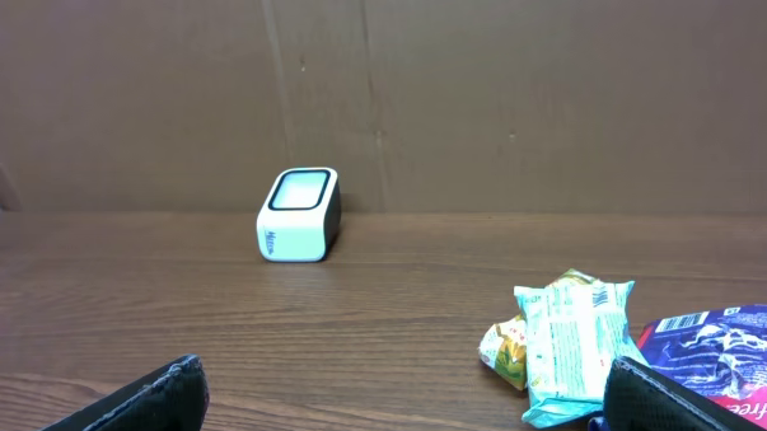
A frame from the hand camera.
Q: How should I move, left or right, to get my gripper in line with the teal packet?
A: Right.
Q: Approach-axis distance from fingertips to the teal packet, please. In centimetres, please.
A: 14.1 centimeters.
